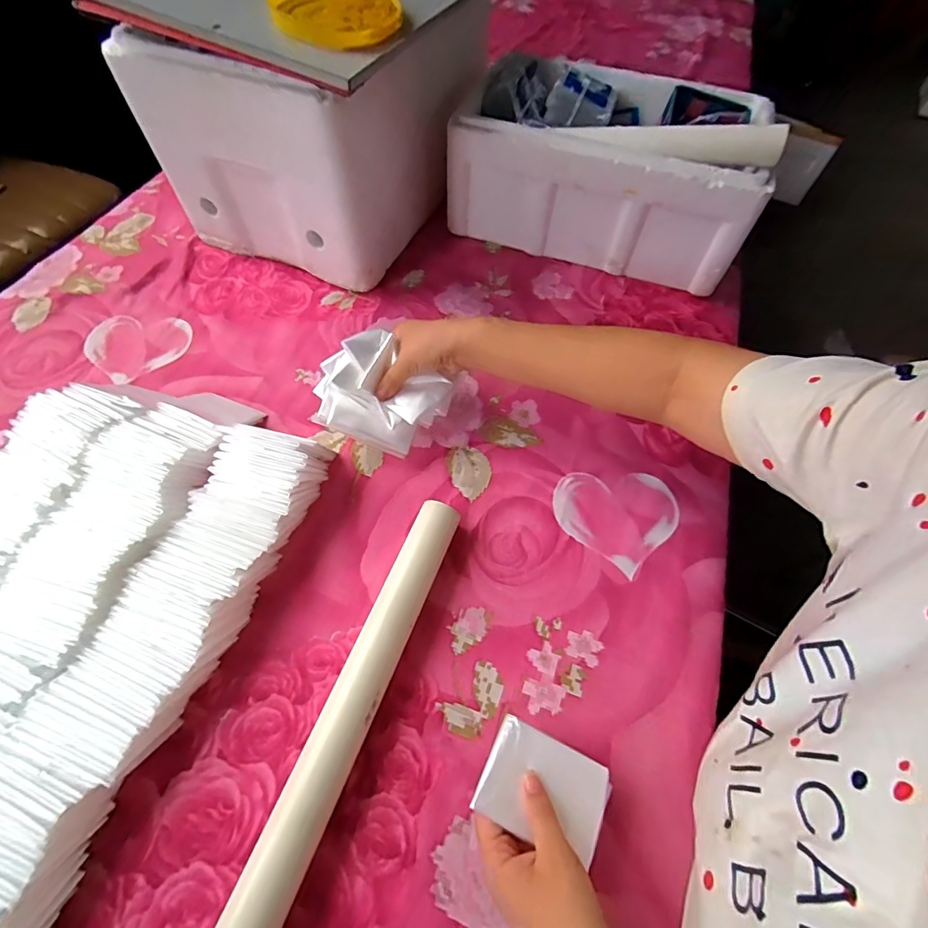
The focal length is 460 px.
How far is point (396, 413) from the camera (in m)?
0.432
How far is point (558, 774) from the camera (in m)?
0.320
